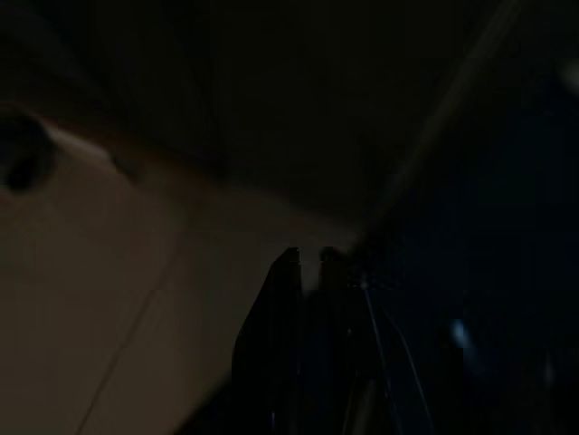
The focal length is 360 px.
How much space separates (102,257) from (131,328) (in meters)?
0.168

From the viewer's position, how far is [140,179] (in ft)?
2.650

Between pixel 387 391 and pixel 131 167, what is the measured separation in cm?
84.9

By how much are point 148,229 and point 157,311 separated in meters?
0.176

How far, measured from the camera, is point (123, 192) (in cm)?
80.4

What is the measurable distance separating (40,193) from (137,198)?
0.230 metres

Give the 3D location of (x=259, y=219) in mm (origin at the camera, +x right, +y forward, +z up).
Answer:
(-70, 785, -7)

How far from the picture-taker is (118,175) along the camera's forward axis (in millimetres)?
811

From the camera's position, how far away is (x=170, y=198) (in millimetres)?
801

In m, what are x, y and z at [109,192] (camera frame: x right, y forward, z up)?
(-0.407, 0.804, 0.054)

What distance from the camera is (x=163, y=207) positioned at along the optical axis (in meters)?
0.798

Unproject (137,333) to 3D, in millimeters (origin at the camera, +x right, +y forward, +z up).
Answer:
(-306, 711, -232)

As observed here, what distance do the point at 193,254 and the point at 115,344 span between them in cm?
23.0

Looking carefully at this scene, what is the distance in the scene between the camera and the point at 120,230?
30.75 inches

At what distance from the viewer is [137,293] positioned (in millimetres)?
739

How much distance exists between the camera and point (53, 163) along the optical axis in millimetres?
824

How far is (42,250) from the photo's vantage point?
0.780m

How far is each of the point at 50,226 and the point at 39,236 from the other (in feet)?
0.103
